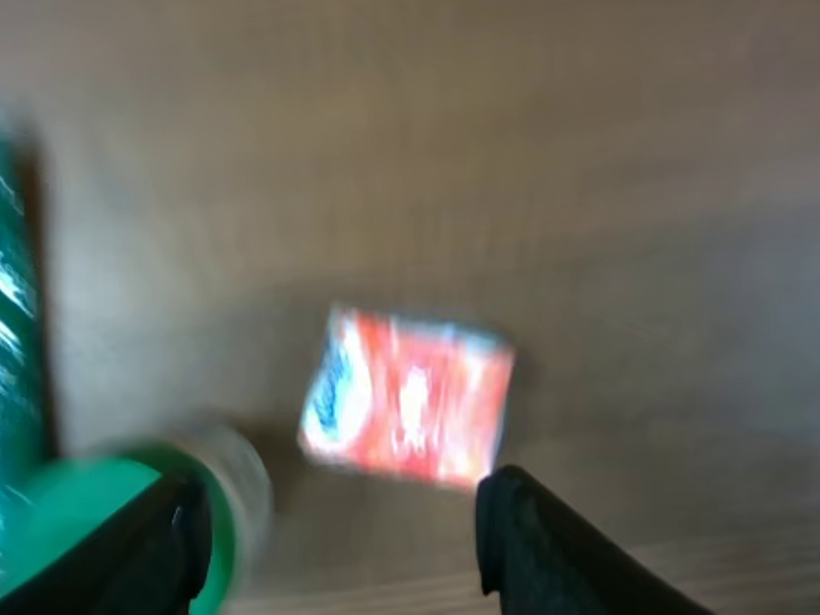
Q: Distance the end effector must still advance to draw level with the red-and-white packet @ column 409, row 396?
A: ~12.0 centimeters
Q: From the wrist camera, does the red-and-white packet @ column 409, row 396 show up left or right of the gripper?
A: Right
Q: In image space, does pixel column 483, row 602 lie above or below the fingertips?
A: Below
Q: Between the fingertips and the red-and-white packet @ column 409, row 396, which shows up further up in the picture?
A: The red-and-white packet @ column 409, row 396
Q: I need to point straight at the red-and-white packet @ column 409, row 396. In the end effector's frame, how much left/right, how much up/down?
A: Right 2.3 centimeters; down 6.9 centimeters
